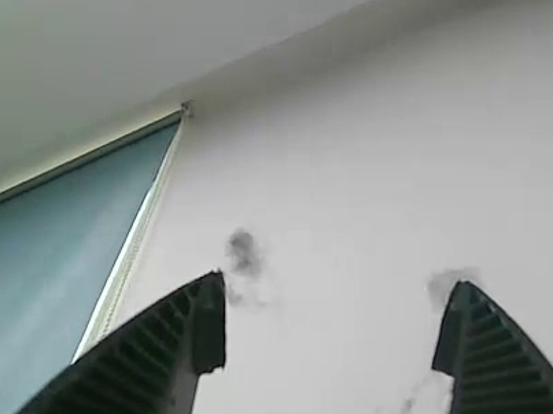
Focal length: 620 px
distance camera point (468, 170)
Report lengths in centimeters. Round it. About 94 centimeters.
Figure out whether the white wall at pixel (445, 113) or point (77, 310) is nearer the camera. The white wall at pixel (445, 113).
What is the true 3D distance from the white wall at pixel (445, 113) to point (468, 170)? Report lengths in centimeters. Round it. About 18 centimeters.
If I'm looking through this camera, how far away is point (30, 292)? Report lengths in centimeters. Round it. About 139 centimeters.
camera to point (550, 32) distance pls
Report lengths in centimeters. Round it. About 113 centimeters.
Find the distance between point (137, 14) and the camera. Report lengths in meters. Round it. About 1.39 meters.
